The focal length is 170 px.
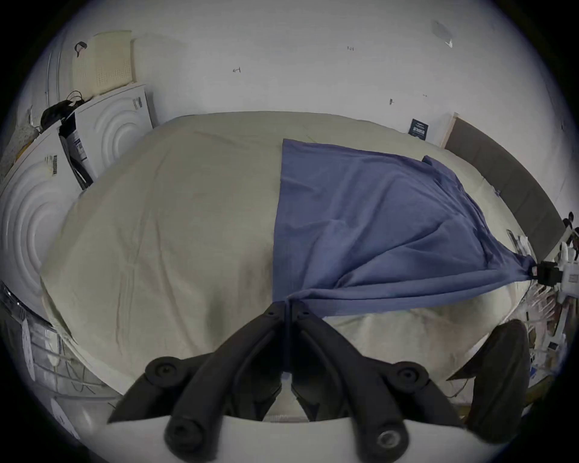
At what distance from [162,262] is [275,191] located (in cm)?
20.7

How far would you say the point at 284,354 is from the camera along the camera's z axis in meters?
0.085

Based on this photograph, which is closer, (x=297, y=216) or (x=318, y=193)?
(x=297, y=216)

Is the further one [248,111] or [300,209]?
[248,111]

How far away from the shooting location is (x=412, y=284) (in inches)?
6.23

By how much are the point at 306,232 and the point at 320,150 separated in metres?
0.262

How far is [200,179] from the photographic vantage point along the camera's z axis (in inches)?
11.91

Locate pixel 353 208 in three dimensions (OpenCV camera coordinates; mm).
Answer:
(101, -38, 259)

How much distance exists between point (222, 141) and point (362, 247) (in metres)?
0.464

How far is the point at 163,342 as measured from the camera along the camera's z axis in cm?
12.4

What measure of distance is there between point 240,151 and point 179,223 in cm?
24.6

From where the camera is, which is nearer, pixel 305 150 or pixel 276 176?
pixel 276 176

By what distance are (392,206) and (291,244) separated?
0.659ft

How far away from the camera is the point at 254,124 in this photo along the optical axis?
55.4 cm

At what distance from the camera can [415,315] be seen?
154mm

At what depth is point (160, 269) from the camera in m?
0.179

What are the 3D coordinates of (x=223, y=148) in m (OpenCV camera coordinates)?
(-0.174, -0.220, 0.396)

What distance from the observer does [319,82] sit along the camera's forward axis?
2.420 feet

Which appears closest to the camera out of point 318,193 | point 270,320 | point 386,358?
point 270,320

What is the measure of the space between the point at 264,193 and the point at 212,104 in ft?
3.308

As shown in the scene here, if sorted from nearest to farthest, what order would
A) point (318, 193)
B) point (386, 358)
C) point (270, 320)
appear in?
point (270, 320) < point (386, 358) < point (318, 193)

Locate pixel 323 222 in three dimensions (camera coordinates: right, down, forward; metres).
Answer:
(0.047, -0.014, 0.232)

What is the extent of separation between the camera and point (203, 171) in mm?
322
